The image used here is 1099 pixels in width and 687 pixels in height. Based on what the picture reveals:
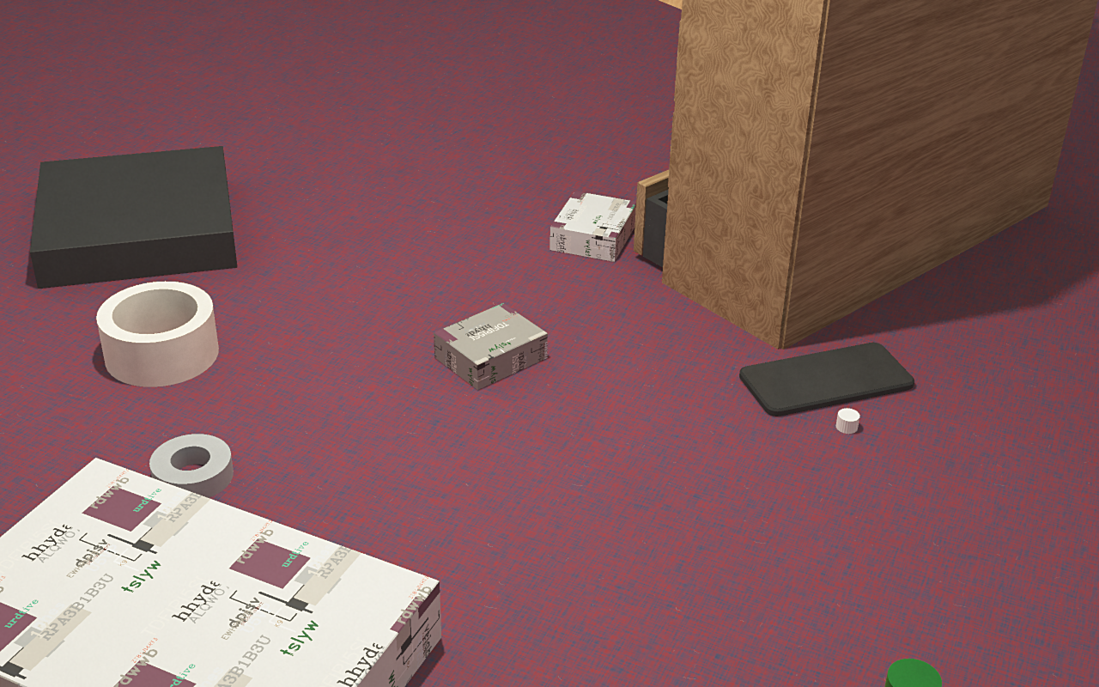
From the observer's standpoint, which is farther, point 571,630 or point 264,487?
point 264,487

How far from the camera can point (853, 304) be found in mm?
1386

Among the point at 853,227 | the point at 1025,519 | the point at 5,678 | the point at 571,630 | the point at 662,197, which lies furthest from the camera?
the point at 662,197

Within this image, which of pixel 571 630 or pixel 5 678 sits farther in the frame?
pixel 571 630

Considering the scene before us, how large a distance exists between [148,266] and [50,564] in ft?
1.589

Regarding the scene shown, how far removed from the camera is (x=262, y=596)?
97.1 cm

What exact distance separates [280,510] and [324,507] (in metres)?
0.035

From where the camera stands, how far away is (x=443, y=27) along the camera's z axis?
1.992 metres

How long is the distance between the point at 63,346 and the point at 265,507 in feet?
1.045

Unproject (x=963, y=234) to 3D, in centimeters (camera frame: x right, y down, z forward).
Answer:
(43.4, -11.5, 147.7)

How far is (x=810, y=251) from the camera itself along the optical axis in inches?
50.83

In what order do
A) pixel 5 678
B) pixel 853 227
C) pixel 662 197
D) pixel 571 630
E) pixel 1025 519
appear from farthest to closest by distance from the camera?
pixel 662 197 > pixel 853 227 > pixel 1025 519 > pixel 571 630 > pixel 5 678

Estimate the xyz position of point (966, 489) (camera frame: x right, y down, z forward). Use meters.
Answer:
(0.345, 0.121, 1.169)

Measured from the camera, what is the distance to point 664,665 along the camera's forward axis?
39.42 inches

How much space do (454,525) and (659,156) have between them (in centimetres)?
68.8

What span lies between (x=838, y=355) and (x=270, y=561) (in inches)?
22.81

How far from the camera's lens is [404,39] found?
6.406 ft

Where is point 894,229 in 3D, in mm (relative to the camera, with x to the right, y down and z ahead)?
(336, -111, 1375)

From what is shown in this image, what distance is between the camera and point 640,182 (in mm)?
1419

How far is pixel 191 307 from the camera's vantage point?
4.309 ft

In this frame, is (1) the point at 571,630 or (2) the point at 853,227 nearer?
(1) the point at 571,630

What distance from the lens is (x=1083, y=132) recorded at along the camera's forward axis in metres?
1.741

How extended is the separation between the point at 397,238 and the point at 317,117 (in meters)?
0.321
